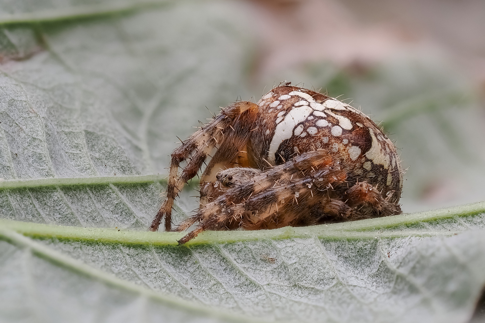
Quick question, how long is the spider at pixel (285,166)? 17 millimetres
Do you know how wide the spider at pixel (285,166) is? 10 millimetres
